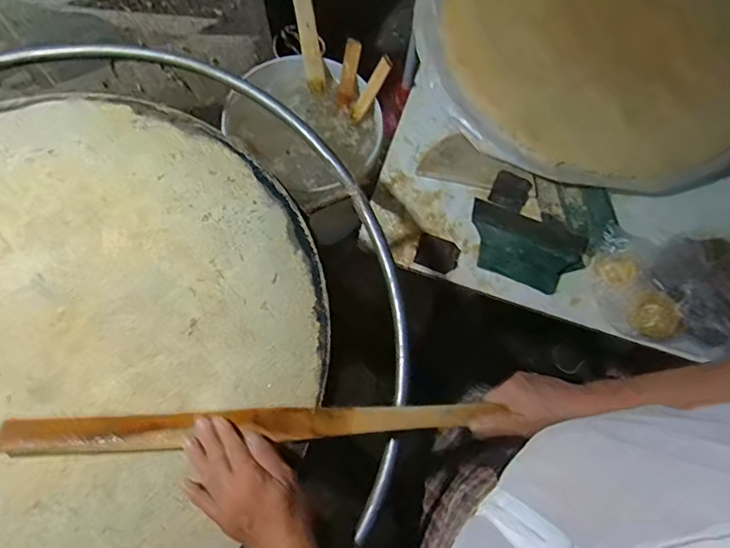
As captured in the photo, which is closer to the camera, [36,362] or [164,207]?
[36,362]

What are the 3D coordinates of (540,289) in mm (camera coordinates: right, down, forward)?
(292, 26, 783)

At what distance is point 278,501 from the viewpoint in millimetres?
443

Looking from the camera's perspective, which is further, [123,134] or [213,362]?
[123,134]

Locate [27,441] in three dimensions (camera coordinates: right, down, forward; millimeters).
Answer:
(-352, 175, 488)

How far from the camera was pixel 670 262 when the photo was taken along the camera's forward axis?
767mm

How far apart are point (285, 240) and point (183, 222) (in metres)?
0.126

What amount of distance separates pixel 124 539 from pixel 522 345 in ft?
3.383

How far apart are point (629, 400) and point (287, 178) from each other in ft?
2.123

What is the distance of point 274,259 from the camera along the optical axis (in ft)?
1.880

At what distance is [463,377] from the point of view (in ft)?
4.375

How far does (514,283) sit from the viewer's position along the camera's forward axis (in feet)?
2.577

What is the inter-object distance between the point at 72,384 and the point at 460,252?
0.582 metres

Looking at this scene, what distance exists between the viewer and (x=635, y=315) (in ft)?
2.447

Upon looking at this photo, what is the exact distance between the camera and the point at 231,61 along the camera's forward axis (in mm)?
987

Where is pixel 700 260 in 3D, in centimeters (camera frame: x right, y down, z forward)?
(55.9, -2.3, 78.0)

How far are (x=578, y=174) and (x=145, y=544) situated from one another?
829 millimetres

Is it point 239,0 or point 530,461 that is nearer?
point 530,461

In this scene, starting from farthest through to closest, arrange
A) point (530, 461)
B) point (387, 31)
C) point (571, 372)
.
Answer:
point (387, 31)
point (571, 372)
point (530, 461)

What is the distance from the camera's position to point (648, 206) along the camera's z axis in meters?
0.847

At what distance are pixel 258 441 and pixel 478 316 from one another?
2.994ft

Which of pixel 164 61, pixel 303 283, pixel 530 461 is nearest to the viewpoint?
pixel 530 461

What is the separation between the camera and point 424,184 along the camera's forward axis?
83.8cm
